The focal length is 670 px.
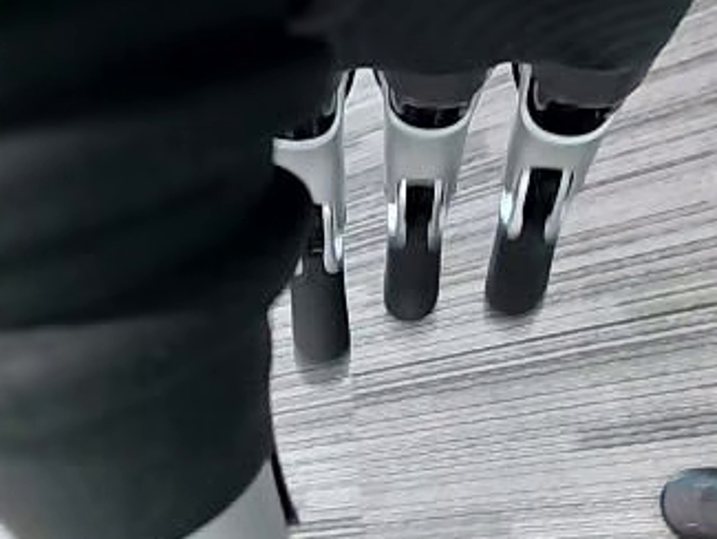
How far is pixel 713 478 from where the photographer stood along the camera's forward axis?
532mm

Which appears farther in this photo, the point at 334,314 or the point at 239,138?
the point at 334,314

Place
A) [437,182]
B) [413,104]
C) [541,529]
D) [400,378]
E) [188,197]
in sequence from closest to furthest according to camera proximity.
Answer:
[188,197] < [413,104] < [437,182] < [541,529] < [400,378]

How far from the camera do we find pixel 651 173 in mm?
626

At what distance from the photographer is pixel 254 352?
71mm

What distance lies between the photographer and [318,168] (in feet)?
0.414

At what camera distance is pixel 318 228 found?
13.4cm

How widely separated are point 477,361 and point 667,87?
1.039ft

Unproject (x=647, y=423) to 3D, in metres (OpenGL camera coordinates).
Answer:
(0.252, -0.134, -0.569)

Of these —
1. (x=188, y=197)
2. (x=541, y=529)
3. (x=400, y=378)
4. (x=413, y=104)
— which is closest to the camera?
(x=188, y=197)

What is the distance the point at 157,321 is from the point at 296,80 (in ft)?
0.081

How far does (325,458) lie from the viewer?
0.698m

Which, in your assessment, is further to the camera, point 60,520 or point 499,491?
point 499,491

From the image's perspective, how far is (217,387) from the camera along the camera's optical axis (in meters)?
0.067

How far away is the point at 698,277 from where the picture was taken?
58.3 centimetres

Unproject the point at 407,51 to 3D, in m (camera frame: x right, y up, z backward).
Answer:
(0.006, 0.026, -0.083)

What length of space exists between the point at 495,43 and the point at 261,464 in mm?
58

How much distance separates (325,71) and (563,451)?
592mm

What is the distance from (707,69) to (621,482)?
1.276 ft

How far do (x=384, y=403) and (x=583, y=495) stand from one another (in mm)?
213

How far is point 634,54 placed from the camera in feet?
0.304

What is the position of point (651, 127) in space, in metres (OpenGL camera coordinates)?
(0.279, 0.134, -0.639)

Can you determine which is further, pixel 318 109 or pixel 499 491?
pixel 499 491
